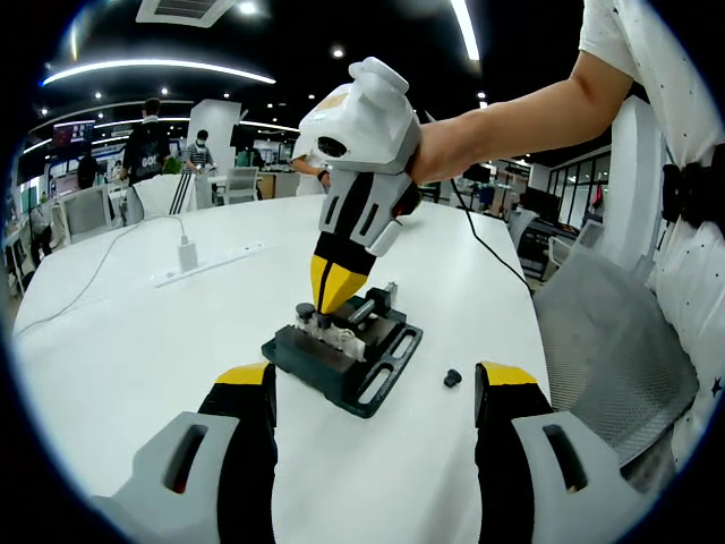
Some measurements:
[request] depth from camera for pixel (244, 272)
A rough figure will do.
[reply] The depth is 0.41 m.
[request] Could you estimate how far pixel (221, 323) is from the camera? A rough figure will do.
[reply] I'd estimate 0.27 m.
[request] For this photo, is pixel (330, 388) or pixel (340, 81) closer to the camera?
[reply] Looks like pixel (330, 388).
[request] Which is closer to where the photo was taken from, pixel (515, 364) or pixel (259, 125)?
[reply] The nearer one is pixel (515, 364).
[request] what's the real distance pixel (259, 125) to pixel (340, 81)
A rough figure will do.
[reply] I get 2.53 m.
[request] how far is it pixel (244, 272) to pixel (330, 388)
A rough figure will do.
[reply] My estimate is 0.32 m.
